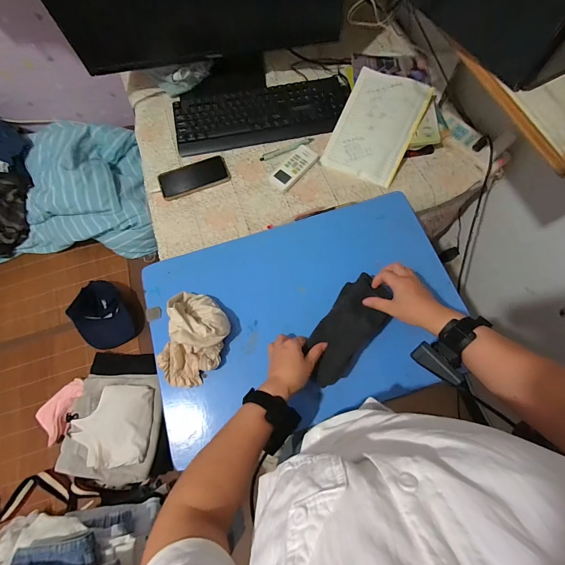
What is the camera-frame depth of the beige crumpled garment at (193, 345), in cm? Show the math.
Opposite edges: (191, 293), (191, 387)
Real size across the view ≈ 17.0 cm
Size in pixels = 387 - 293 = 94 px
Focal length ≈ 300 px
Depth = focal length · real size / size in pixels = 300 · 17.0 / 94 = 54.3 cm
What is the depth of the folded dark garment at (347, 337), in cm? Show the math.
Opposite edges: (384, 286), (312, 382)
Real size across the view ≈ 21.2 cm
Size in pixels = √((384 - 312)² + (382 - 286)²) = 120 px
Depth = focal length · real size / size in pixels = 300 · 21.2 / 120 = 53.0 cm
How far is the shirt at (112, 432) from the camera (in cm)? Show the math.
Opposite edges: (70, 424), (153, 424)
Real size across the view ≈ 21.2 cm
Size in pixels = 153 - 70 = 83 px
Depth = focal length · real size / size in pixels = 300 · 21.2 / 83 = 76.6 cm
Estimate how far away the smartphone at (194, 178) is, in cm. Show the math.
Opposite edges: (160, 189), (227, 167)
Real size across the view ≈ 17.1 cm
Size in pixels = √((227 - 160)² + (189 - 167)²) = 71 px
Depth = focal length · real size / size in pixels = 300 · 17.1 / 71 = 72.3 cm
